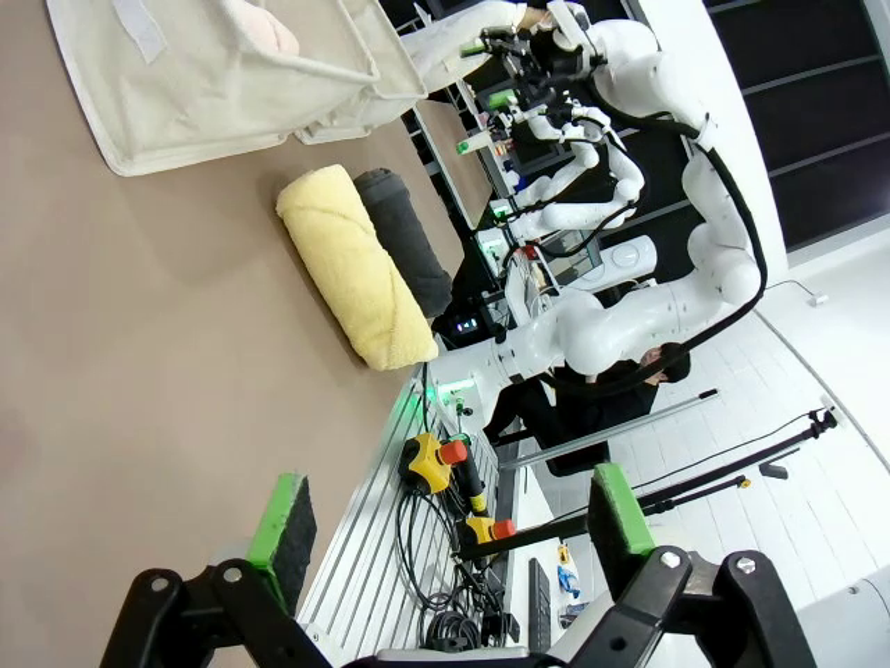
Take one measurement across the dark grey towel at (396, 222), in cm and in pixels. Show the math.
True span ≈ 20.6 cm
Endpoints: (372, 171), (441, 313)
Apparent span = √((441 − 372)² + (313 − 171)²) = 158 px
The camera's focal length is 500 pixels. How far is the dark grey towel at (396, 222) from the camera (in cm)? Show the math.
Distance = focal length × true span / apparent span = 500 × 20.6 / 158 = 65.2 cm
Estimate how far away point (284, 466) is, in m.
0.356
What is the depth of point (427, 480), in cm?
81.2
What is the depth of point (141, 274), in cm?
28.7
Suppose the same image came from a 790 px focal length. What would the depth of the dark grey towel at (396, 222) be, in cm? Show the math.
Distance = focal length × true span / apparent span = 790 × 20.6 / 158 = 103.0 cm
